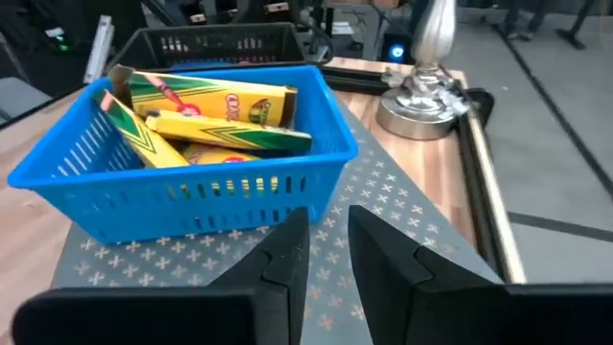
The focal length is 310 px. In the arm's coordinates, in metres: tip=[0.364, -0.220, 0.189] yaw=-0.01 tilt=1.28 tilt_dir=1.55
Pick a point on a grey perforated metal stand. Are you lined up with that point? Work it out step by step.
Grey perforated metal stand: at (387, 199)
Spot straight below the gripper: (325, 313)
Offset right in the picture ≈ 0.043 m
Offset up in the picture ≈ 0.074 m
Picture right, in the arm's axes = (cos(yaw), sin(yaw)) = (cos(-0.01), sin(-0.01)) = (1.000, -0.010)
Picture up, in the arm's axes = (-sin(yaw), cos(yaw)) = (0.010, 1.000)
Move = offset right * picture right + offset up * picture up = 0.043 * (1.000, -0.010) + 0.074 * (0.010, 1.000) = (0.044, 0.074) m
Goal = tip + move = (0.364, -0.220) + (0.044, 0.074) = (0.408, -0.146) m
Distance to move = sqrt(0.044^2 + 0.074^2) = 0.086 m
Lined up (within 0.02 m)? 0.086 >= 0.02, so no
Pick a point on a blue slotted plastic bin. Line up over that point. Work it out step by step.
Blue slotted plastic bin: at (192, 182)
Spot straight below the gripper: (325, 313)
Offset right in the picture ≈ -0.063 m
Offset up in the picture ≈ 0.037 m
Picture right, in the arm's axes = (cos(yaw), sin(yaw)) = (cos(-0.01), sin(-0.01)) = (1.000, -0.010)
Picture up, in the arm's axes = (-sin(yaw), cos(yaw)) = (0.010, 1.000)
Move = offset right * picture right + offset up * picture up = -0.063 * (1.000, -0.010) + 0.037 * (0.010, 1.000) = (-0.063, 0.038) m
Goal = tip + move = (0.364, -0.220) + (-0.063, 0.038) = (0.301, -0.182) m
Distance to move = sqrt((-0.063)^2 + 0.038^2) = 0.074 m
Lined up before the move (within 0.02 m)? 0.074 >= 0.02, so no
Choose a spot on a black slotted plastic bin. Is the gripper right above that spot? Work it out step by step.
Black slotted plastic bin: at (220, 43)
Spot straight below the gripper: (325, 313)
Offset right in the picture ≈ -0.100 m
Offset up in the picture ≈ 0.265 m
Picture right, in the arm's axes = (cos(yaw), sin(yaw)) = (cos(-0.01), sin(-0.01)) = (1.000, -0.010)
Picture up, in the arm's axes = (-sin(yaw), cos(yaw)) = (0.010, 1.000)
Move = offset right * picture right + offset up * picture up = -0.100 * (1.000, -0.010) + 0.265 * (0.010, 1.000) = (-0.097, 0.266) m
Goal = tip + move = (0.364, -0.220) + (-0.097, 0.266) = (0.267, 0.046) m
Distance to move = sqrt((-0.097)^2 + 0.266^2) = 0.283 m
Lined up (within 0.02 m)? 0.283 >= 0.02, so no
